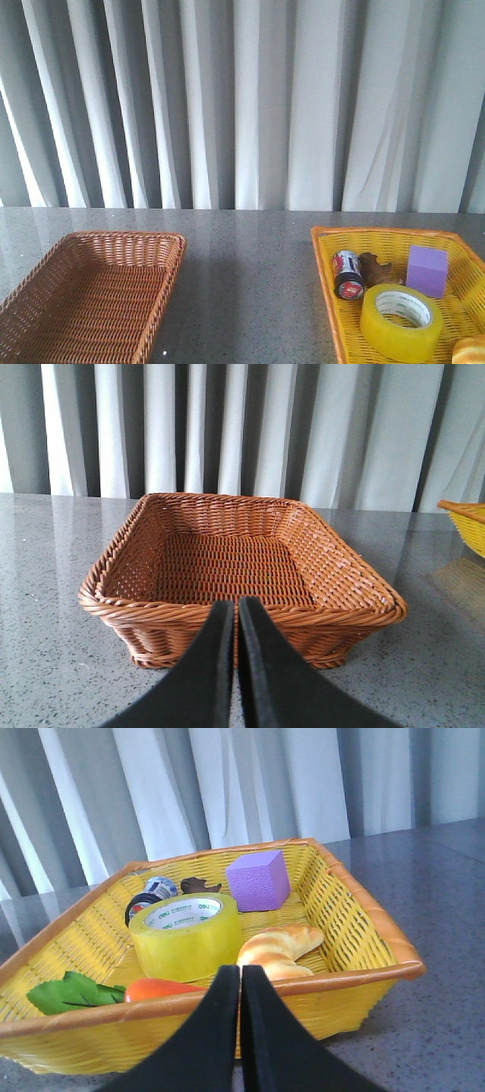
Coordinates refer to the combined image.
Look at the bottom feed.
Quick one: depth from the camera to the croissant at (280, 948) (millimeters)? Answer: roughly 306mm
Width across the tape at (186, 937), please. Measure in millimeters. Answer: roughly 105mm
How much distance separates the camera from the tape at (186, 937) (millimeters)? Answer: roughly 335mm
